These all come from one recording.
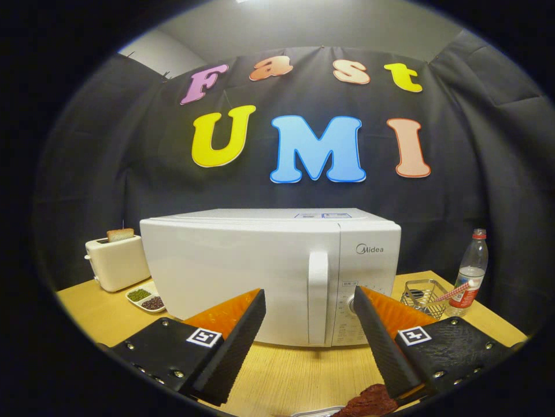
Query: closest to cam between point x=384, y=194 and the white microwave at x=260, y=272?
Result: The white microwave at x=260, y=272
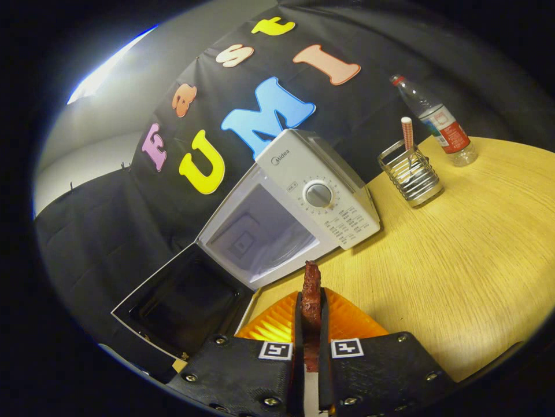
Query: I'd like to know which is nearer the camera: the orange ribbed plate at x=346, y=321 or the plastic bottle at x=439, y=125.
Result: The orange ribbed plate
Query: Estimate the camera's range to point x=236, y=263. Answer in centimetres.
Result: 44.3 cm
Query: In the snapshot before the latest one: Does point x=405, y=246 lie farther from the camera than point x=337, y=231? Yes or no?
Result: Yes
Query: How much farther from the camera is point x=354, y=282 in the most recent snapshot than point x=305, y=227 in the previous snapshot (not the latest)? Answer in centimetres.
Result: 3.5 cm
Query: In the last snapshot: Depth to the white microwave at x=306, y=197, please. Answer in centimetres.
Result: 28.2 cm
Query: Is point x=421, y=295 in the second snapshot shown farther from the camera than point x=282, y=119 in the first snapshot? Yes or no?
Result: No
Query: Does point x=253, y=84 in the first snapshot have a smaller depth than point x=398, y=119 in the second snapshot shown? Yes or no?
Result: No
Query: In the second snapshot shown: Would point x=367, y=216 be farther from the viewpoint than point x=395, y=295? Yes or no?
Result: Yes
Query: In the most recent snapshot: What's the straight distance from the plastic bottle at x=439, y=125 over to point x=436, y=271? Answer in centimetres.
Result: 26.0 cm
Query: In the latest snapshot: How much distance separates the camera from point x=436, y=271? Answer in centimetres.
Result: 13.9 cm
